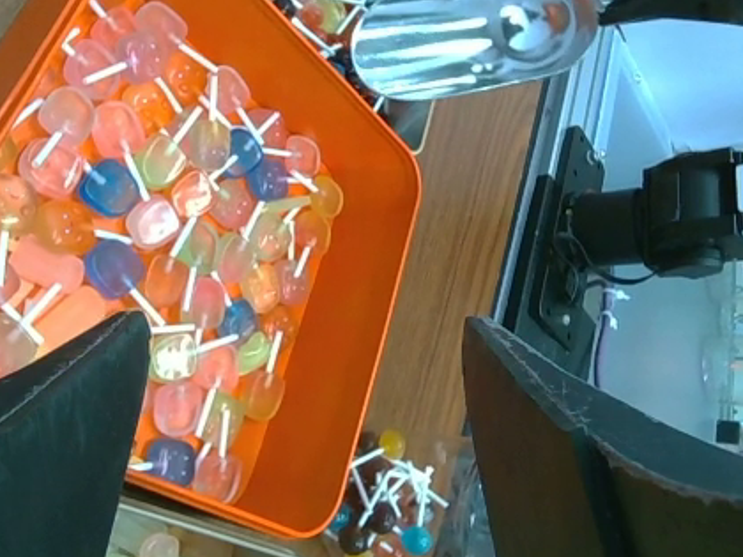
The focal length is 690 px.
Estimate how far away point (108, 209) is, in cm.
26.8
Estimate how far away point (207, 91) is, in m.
0.311
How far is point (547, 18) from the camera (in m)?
0.322
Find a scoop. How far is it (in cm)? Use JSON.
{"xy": [510, 22], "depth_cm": 32.6}
